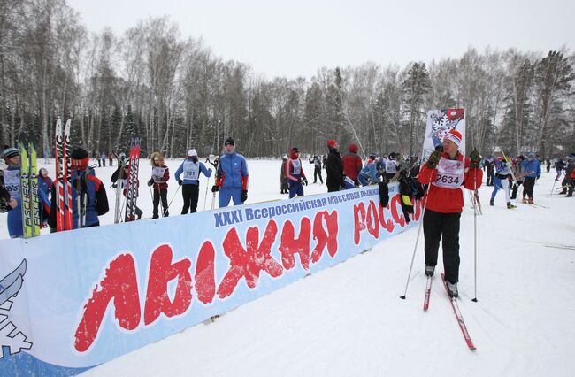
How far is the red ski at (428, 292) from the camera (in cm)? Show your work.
Edge pixels: (430, 277), (425, 311)
Physical size ≈ 39.7 cm
Apparent size = √((430 − 425)² + (311 − 277)²) = 34 px
Focal length ≈ 300 px
Depth = focal length × physical size ÷ apparent size = 300 × 39.7 ÷ 34 = 350.3 cm
